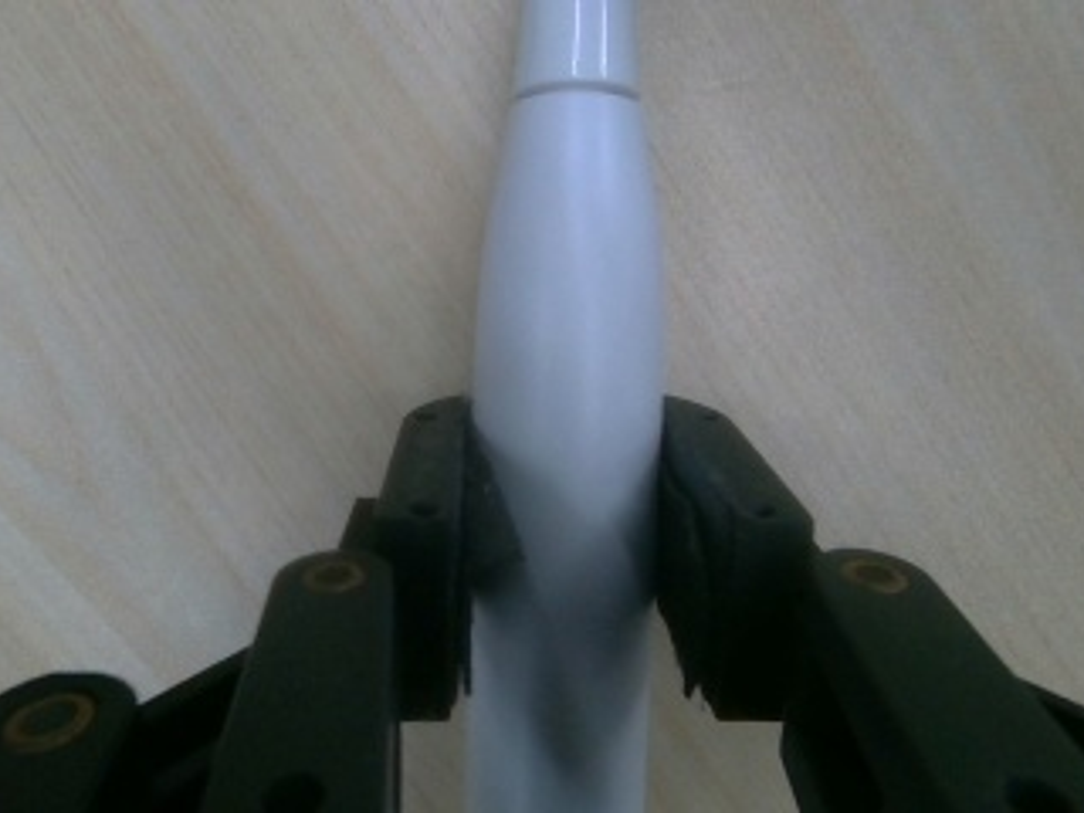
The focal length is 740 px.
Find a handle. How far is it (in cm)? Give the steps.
Location: (570, 289)
Edge pixels: (475, 405), (658, 407)
Span in pixels = sqrt((658 - 475)^2 + (407 - 405)^2) = 183 px
Physical span ≈ 2.2 cm
Distance from the camera = focal length * physical span / span in pixels = 740 * 2.2 / 183 = 8.9 cm
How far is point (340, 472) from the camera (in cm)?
12.3
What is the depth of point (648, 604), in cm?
9.2
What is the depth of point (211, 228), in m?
0.116
